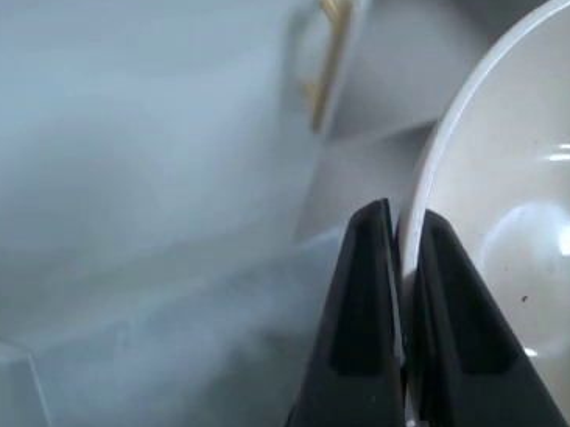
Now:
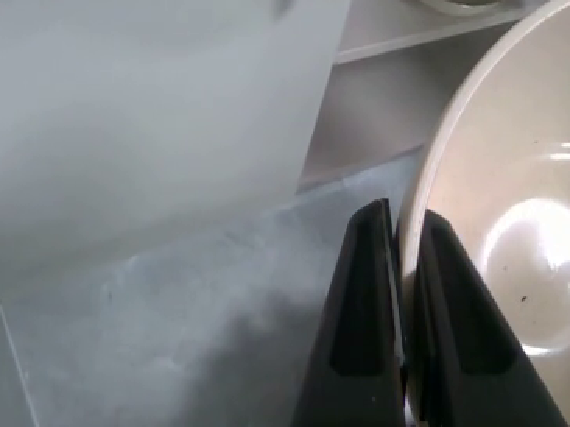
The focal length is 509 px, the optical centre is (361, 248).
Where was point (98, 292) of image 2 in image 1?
[113, 335]
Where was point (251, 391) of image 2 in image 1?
[253, 425]
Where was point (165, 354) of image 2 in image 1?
[175, 391]
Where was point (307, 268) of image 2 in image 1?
[304, 308]
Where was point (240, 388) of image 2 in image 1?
[243, 422]
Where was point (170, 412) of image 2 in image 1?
out of view
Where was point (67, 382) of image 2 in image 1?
[86, 419]
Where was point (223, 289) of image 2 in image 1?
[227, 329]
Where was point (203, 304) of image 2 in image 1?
[208, 344]
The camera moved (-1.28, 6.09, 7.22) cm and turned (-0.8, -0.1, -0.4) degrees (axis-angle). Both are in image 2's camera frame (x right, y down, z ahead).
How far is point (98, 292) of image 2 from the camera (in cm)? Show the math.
Same point in image 1: (113, 335)
Lens distortion: small
Corrected for the turn = (113, 335) rotated by (0.8, 0.1, 0.4) degrees = (114, 326)
Parallax in y = 326 − 292 = 34 px
Pixels from centre = 326 − 248 = 78 px
Depth = (focal length × move down − pixels from centre × move ahead) ÷ parallax = (509 × 6.09 − 78 × 7.22) ÷ 34 = (3099.81 − 563.16) ÷ 34 = 2536.65 ÷ 34 = 74.6 cm
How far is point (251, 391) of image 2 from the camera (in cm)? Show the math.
Same point in image 1: (253, 425)
Lens distortion: small
Corrected for the turn = (253, 425) rotated by (0.8, 0.1, 0.4) degrees = (253, 416)
Parallax in y = 416 − 391 = 25 px
Pixels from centre = 416 − 248 = 168 px
Depth = (focal length × move down − pixels from centre × move ahead) ÷ parallax = (509 × 6.09 − 168 × 7.22) ÷ 25 = (3099.81 − 1212.96) ÷ 25 = 1886.85 ÷ 25 = 75.5 cm
